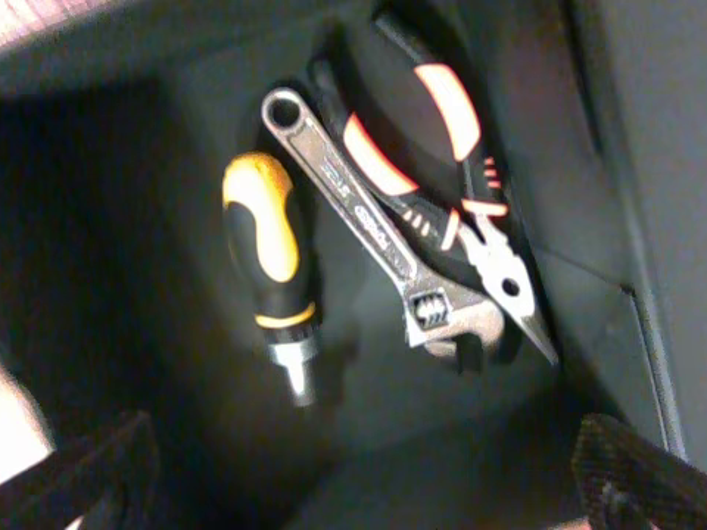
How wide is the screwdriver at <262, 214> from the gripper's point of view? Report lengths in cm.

2.4 centimeters

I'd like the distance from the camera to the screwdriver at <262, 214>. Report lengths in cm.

18.0 centimeters

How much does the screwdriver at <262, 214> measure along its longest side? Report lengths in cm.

11.3 centimeters

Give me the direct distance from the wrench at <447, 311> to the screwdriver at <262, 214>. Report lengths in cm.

9.0 centimeters

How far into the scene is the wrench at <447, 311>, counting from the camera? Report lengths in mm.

212 millimeters

